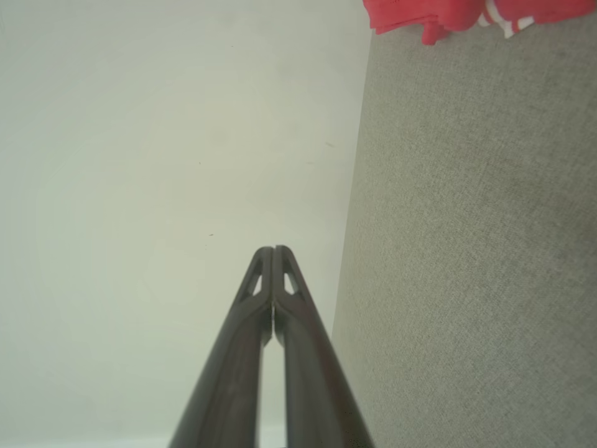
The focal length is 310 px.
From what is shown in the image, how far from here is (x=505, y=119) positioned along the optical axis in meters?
0.148

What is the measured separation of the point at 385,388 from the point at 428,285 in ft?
0.439

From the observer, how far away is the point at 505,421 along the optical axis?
0.146 m

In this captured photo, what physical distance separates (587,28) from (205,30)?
1.489ft

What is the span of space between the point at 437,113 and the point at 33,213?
60.1cm

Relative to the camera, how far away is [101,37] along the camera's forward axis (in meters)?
0.422

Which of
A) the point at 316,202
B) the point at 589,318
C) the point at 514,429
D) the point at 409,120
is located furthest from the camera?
the point at 316,202

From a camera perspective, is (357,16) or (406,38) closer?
(406,38)

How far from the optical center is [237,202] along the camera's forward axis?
55.6cm

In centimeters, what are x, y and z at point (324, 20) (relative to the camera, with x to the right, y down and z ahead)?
(3.7, -29.1, 46.0)

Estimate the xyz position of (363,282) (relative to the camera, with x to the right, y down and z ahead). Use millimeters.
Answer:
(73, 67, 348)

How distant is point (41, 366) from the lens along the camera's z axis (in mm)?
600

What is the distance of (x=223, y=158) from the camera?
52.1cm

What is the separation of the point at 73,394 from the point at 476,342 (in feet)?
2.801

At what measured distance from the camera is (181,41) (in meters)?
0.443

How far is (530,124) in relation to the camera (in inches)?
5.33

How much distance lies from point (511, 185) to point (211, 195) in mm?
471

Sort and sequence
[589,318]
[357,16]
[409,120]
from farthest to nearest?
[357,16], [409,120], [589,318]

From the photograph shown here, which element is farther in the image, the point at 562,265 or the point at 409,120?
the point at 409,120

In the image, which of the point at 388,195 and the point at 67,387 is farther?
the point at 67,387

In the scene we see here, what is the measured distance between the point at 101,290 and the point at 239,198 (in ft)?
1.070

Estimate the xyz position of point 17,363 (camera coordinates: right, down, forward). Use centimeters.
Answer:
(-59.9, 29.4, 58.5)

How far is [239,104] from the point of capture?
49.4 centimetres
